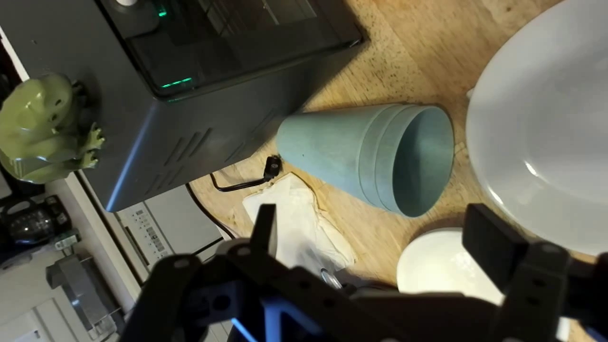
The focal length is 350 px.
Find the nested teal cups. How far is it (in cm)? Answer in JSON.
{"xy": [337, 149], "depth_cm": 28.5}
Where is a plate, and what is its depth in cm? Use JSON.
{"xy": [546, 118], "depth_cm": 24.6}
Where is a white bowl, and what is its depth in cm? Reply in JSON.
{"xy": [433, 266], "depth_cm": 34.5}
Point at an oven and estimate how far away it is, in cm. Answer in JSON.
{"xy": [223, 120], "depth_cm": 27.9}
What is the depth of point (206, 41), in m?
0.222
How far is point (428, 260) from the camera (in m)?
0.345
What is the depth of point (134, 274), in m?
1.216
